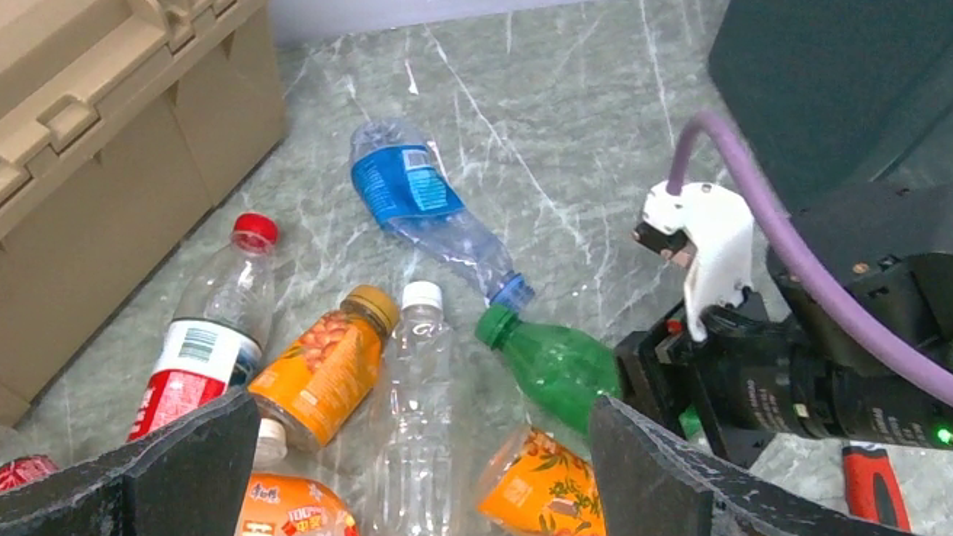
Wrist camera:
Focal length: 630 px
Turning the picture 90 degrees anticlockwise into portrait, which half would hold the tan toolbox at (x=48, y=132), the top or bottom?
Bottom.
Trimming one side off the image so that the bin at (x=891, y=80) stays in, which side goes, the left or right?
Left.
